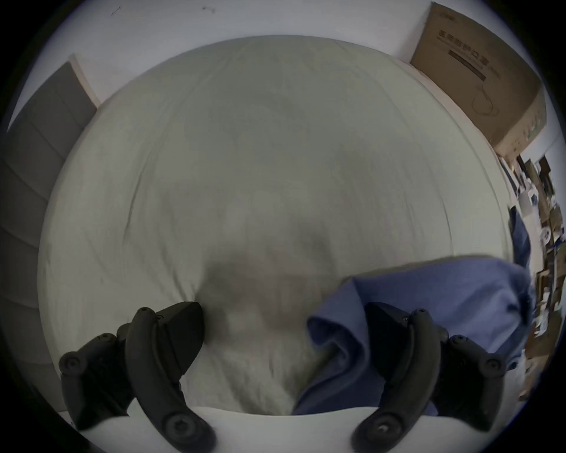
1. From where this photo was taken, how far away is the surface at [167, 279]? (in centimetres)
8.9 cm
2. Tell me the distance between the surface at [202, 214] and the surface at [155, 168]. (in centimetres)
7.7 cm
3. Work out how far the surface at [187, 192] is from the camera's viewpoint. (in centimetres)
10.8 cm
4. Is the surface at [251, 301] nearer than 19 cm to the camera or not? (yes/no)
Yes
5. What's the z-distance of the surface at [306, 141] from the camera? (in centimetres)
12.4 cm
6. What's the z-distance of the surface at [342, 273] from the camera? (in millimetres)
92 mm
